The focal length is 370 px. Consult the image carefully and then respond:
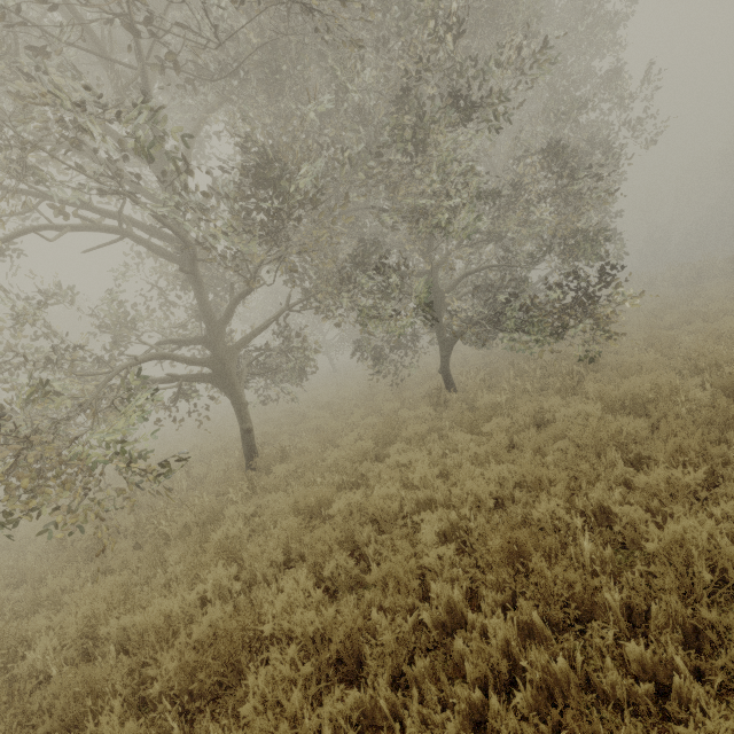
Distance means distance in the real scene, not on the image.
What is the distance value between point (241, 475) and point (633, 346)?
474 inches

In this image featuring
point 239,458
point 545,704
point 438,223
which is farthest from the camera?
point 239,458

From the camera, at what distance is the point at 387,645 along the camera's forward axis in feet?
10.3

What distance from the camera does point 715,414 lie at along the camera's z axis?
5.85m

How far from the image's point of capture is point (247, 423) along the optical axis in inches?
365

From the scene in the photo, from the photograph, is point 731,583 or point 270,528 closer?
point 731,583

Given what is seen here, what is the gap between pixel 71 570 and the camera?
20.5 feet

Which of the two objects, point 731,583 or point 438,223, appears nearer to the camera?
point 731,583

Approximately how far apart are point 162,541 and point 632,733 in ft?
21.5

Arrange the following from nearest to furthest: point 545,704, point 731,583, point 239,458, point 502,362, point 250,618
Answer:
point 545,704
point 731,583
point 250,618
point 239,458
point 502,362

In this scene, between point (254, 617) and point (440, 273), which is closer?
point (254, 617)

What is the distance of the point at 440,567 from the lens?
4.04 meters

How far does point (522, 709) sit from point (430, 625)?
1.04 metres

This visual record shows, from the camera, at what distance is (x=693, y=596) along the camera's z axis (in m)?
2.71

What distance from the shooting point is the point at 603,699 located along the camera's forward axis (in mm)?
2590

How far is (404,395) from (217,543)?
8.68 metres

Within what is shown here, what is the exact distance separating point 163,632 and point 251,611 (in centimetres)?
118

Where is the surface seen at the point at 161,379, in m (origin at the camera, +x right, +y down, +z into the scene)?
(-5.13, 0.30, 9.14)

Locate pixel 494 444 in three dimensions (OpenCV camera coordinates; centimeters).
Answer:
(232, 140, 666)

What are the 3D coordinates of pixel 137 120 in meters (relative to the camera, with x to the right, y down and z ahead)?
(-2.71, -2.90, 4.33)

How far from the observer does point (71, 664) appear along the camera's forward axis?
4.31 metres

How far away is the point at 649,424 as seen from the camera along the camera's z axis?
6.08 metres

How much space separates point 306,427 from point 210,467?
10.9 feet
